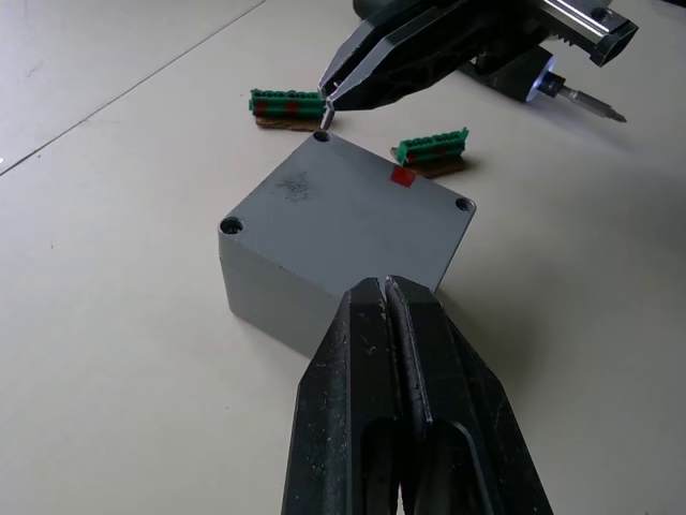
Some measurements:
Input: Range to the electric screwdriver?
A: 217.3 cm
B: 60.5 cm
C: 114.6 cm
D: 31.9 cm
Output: D
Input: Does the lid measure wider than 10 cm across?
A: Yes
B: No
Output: B
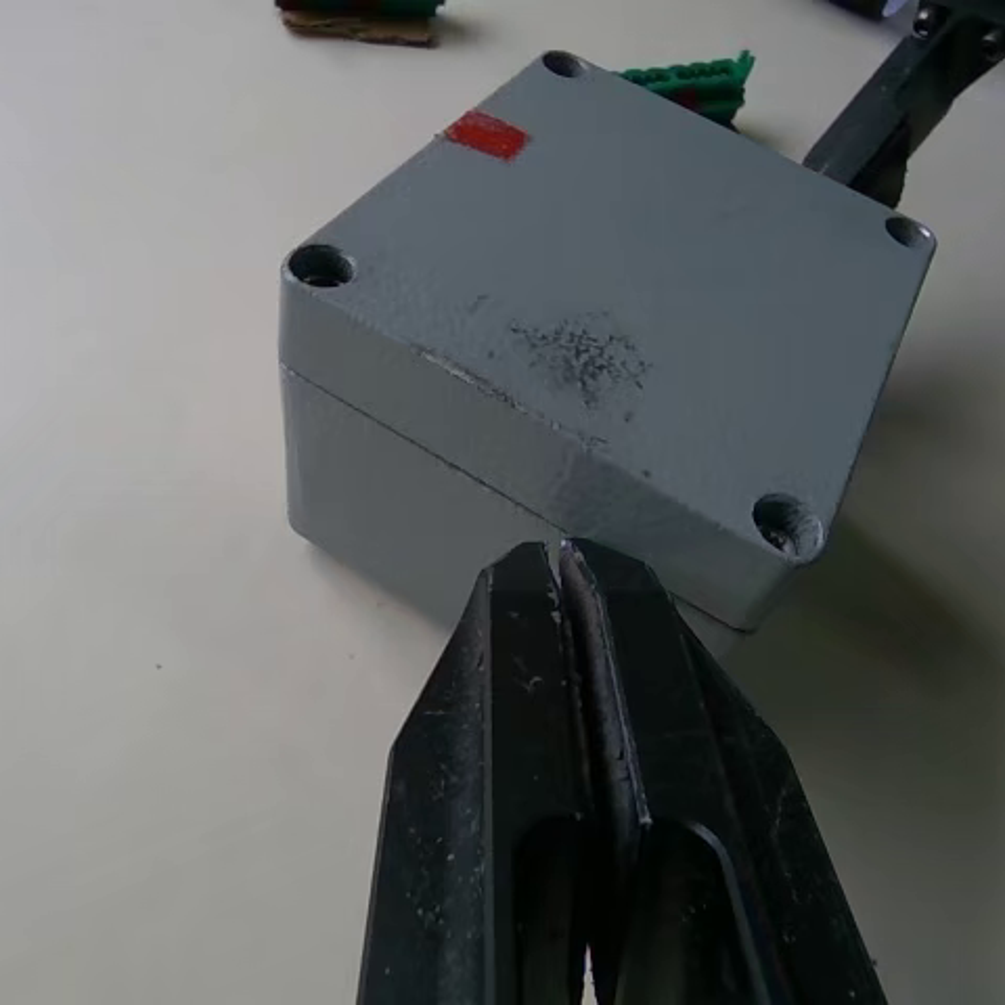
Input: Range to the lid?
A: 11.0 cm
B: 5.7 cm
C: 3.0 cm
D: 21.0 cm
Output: A
